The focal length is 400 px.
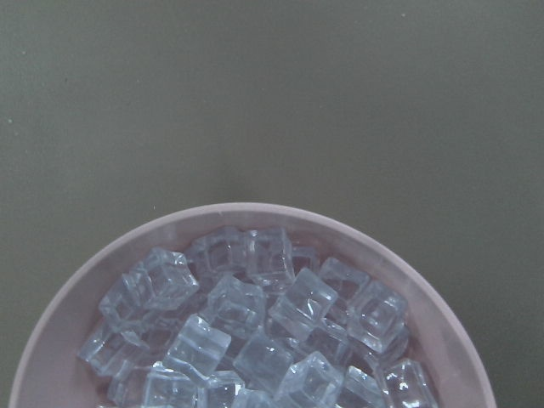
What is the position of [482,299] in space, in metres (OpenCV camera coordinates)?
(0.129, 0.057, 0.243)

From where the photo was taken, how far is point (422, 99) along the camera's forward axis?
0.820 feet

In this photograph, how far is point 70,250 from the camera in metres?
0.266

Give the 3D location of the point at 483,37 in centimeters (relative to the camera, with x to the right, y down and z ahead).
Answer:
(13.3, -10.6, 24.8)

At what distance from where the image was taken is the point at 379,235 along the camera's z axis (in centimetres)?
25.0

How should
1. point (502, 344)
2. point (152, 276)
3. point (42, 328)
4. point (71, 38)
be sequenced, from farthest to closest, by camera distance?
point (71, 38), point (502, 344), point (152, 276), point (42, 328)

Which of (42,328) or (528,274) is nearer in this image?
(42,328)

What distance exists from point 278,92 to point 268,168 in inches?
1.99

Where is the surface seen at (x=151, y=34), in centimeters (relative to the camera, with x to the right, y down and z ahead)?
(-8.2, -11.6, 26.7)

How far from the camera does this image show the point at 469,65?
24.8cm

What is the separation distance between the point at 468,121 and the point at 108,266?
22.3 cm

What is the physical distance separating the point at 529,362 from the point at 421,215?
110 millimetres

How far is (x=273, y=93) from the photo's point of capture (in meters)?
0.258

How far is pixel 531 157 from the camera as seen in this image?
243 mm

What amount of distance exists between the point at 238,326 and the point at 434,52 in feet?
0.674

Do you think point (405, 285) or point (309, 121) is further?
point (309, 121)

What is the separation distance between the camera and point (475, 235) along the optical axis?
244 millimetres

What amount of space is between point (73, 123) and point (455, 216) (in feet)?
0.846

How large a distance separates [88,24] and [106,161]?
0.097m

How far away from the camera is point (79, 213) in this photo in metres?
0.266

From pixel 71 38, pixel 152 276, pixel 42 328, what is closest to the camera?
pixel 42 328

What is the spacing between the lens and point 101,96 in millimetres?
268

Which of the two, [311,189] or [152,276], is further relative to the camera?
[311,189]
